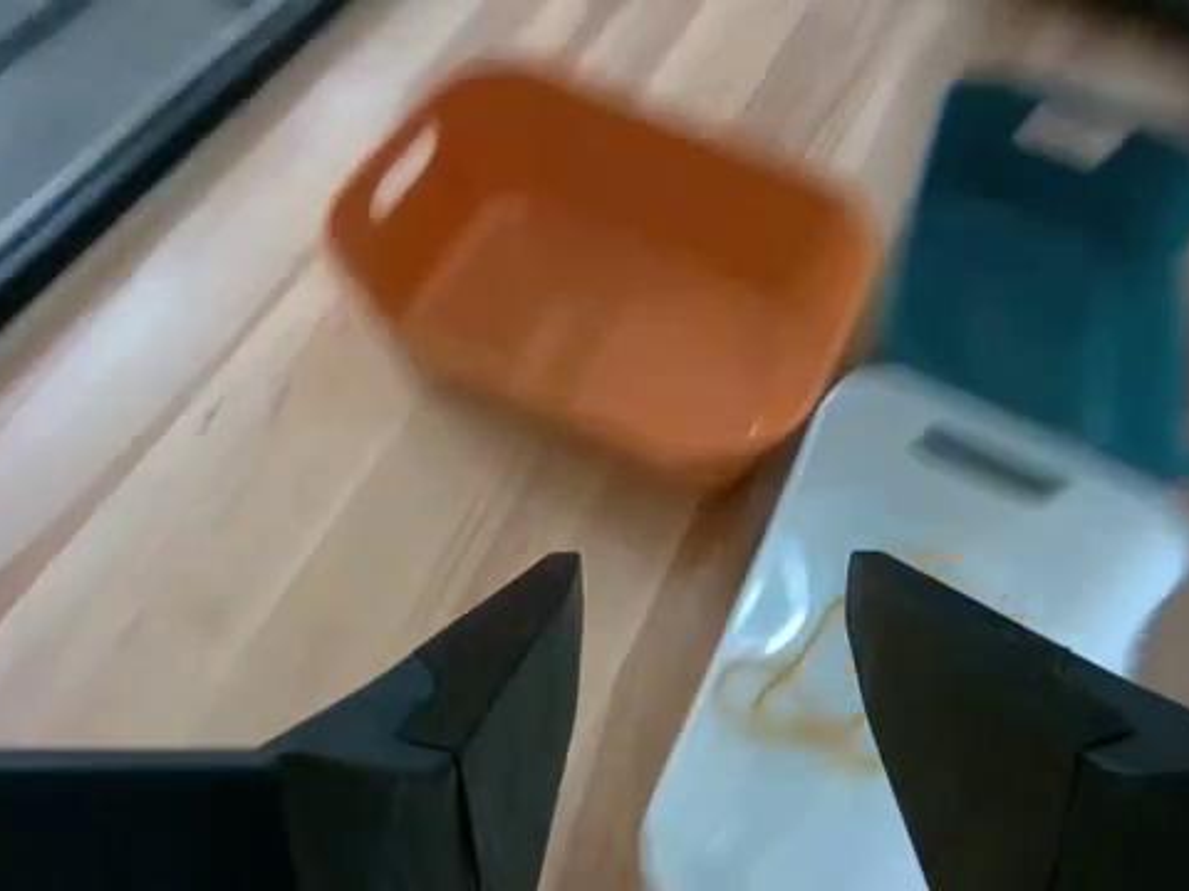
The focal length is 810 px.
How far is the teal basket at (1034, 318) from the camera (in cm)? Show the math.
Real size: about 15.7 cm
Opposite edges: (1036, 419), (1136, 132)
Size in the image = sqrt((1136 - 1036)^2 + (419 - 132)^2) = 304 px
Depth = focal length * real size / size in the image = 810 * 15.7 / 304 = 41.8 cm
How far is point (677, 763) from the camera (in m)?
0.300
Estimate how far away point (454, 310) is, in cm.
38.8
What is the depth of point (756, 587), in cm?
33.9
